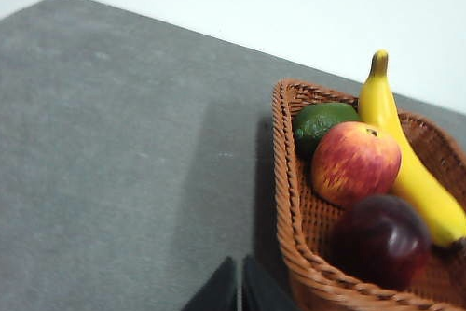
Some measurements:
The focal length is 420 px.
[request] Where would you grab the green fruit at <322, 122>, its right or left side, to pull it in toward the middle of the image?
[reply] Left.
[request] Sliding a ruler held flat across the picture from its top edge downward, which of the green fruit at <322, 122> or the dark purple plum at <384, 239> does the ruler reach first?
[reply] The green fruit.
[request] In standard image coordinates, is the x value of the dark purple plum at <384, 239> less than half the image width?
[reply] No.
[request] To approach the dark purple plum at <384, 239> from its side facing toward the gripper, should you come in from the right or left, in the camera's view?
[reply] Left.
[request] To retreat from the brown wicker basket at <373, 304>, should a gripper at the image's centre head right or left in the picture?
[reply] Left.
[request] Suppose the image is cut in two down the middle and only the right piece is saved. Is the green fruit at <322, 122> in the saved piece?
[reply] Yes.
